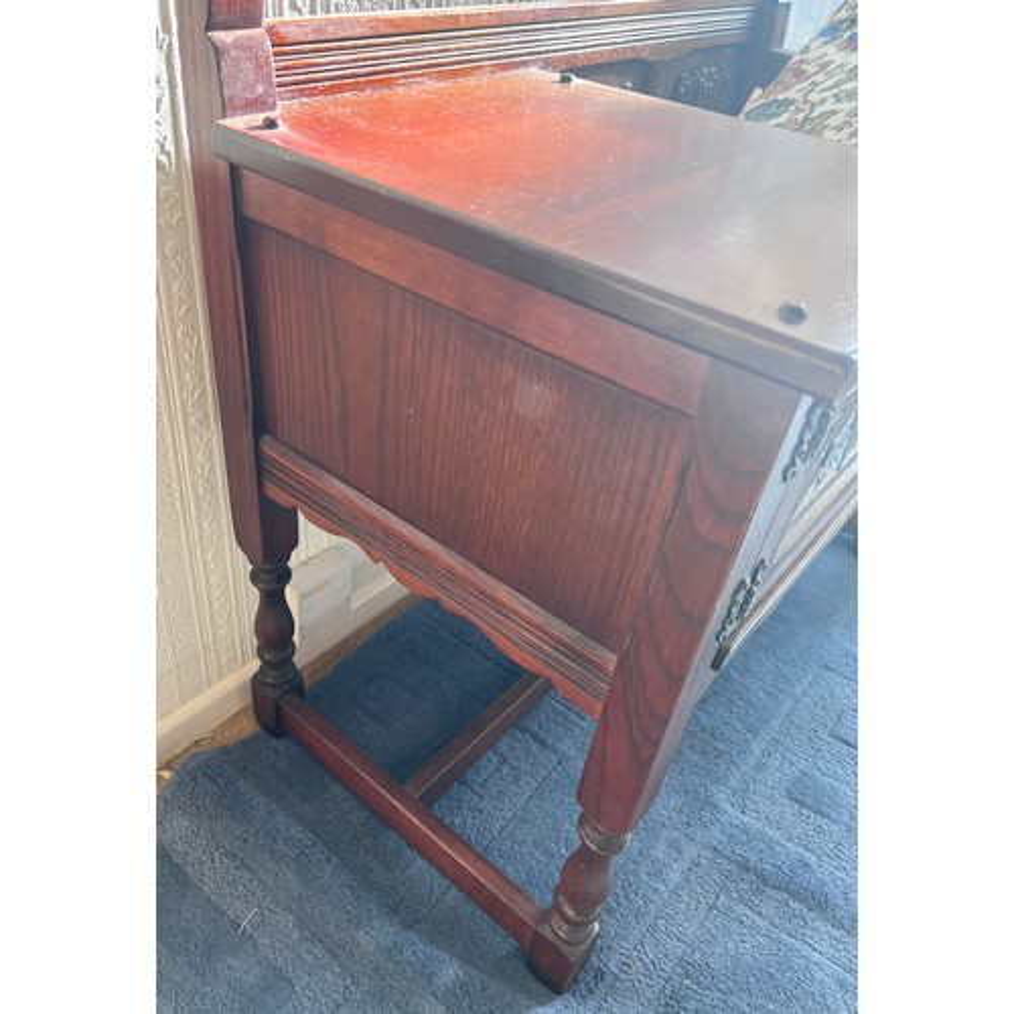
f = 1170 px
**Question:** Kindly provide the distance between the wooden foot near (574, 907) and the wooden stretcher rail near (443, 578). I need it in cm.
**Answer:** roughly 30.1 cm

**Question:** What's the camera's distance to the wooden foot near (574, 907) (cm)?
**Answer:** Around 95.1 cm.

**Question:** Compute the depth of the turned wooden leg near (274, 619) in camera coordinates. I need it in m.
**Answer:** Roughly 1.090 m from the viewpoint.

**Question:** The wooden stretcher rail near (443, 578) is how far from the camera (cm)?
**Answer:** Depth: 87.0 cm.

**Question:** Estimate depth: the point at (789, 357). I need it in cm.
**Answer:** Estimated at 62.2 cm.

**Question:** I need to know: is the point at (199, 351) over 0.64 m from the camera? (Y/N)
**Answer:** Y

